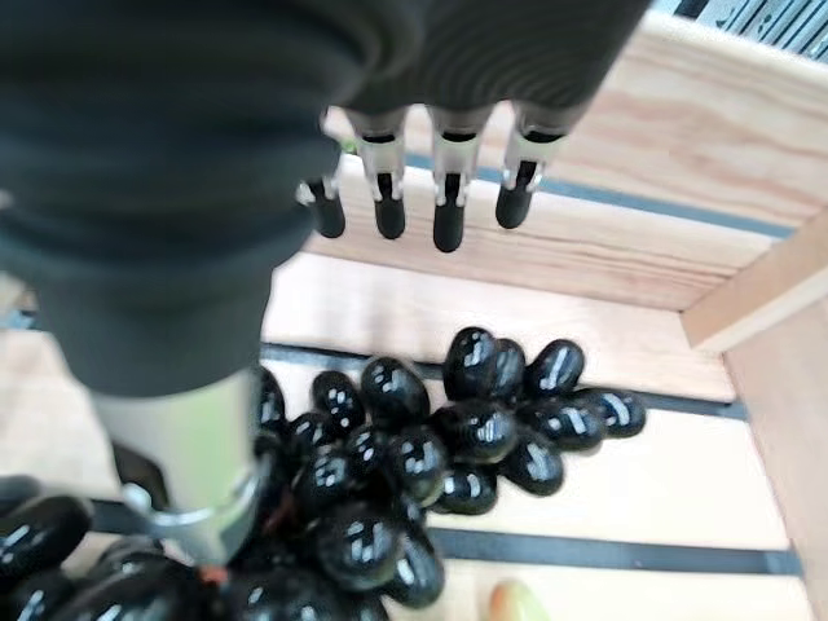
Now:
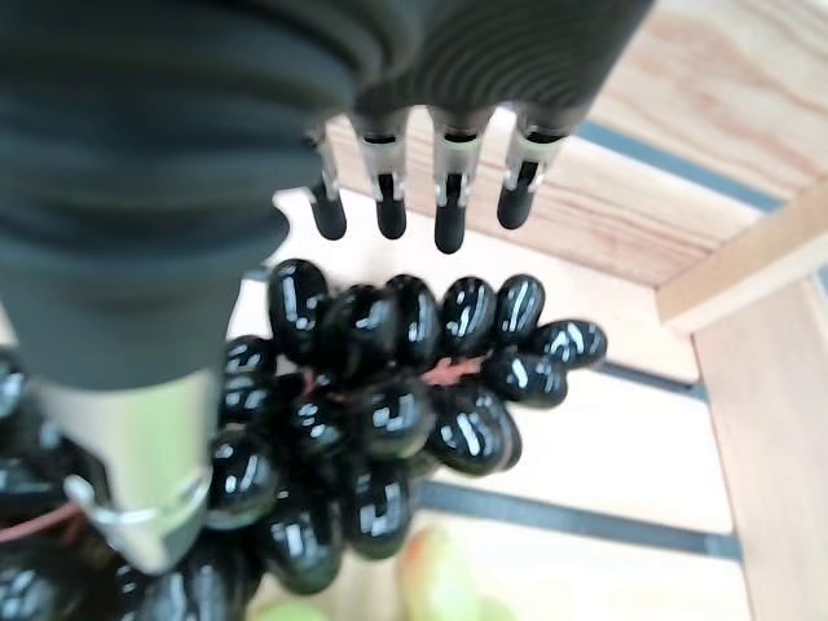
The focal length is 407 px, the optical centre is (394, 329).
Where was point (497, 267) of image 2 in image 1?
[522, 315]
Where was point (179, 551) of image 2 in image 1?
on the gripper
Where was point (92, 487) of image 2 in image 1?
on the gripper
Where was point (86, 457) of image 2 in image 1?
on the gripper
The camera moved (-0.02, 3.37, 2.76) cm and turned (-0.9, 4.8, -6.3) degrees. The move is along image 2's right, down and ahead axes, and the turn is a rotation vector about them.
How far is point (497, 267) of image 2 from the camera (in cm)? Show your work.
Match in image 1: (522, 315)
Lens distortion: small
With the camera's turn undone = (522, 315) rotated by (0.9, -4.8, 6.3) degrees = (487, 321)
Shift in y = 321 - 267 = 54 px
Pixels from centre = 321 - 329 = -8 px
Depth = (focal length * move down - pixels from centre * move ahead) / shift = (407 * 3.37 - (-8) * 2.76) / 54 = (1371.59 - (-22.08)) / 54 = 1393.67 / 54 = 25.8 cm
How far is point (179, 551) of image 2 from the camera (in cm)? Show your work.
Match in image 1: it moves with the camera, so can't triangulate
Depth by eye ~ 9.3 cm
